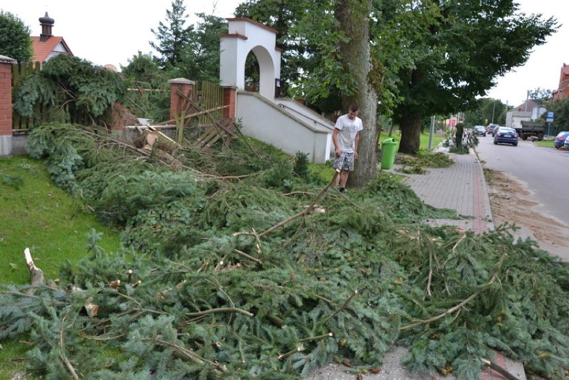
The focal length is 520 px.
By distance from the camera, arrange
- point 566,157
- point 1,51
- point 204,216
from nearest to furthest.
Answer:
point 204,216 → point 1,51 → point 566,157

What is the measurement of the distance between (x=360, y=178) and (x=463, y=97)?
40.1 ft

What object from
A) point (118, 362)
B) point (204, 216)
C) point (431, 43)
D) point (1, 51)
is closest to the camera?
point (118, 362)

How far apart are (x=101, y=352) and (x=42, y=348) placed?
39 cm

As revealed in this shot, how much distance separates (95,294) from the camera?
398 centimetres

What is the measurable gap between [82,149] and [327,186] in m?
5.04

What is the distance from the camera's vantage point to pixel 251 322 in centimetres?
394

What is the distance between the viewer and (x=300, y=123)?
15977 mm

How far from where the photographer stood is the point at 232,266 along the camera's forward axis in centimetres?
475

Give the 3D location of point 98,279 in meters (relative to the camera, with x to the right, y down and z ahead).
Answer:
(-1.57, 0.75, 4.36)

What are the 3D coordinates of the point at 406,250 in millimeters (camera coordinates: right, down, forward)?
(1303, 649, 5539)

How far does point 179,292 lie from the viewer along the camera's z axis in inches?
161

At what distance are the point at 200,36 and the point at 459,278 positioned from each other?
1444 cm

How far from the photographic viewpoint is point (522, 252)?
5.63 m

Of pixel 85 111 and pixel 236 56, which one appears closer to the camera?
pixel 85 111

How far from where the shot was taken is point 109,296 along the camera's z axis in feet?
13.5

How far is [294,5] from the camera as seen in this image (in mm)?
13859

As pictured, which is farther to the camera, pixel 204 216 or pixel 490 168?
pixel 490 168

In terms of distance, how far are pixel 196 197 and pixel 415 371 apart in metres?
4.43

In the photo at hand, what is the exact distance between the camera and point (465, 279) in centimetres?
504

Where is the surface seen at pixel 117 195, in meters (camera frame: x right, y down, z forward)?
(-2.26, 0.07, 6.99)

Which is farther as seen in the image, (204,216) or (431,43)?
(431,43)

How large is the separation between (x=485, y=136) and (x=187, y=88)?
6696cm
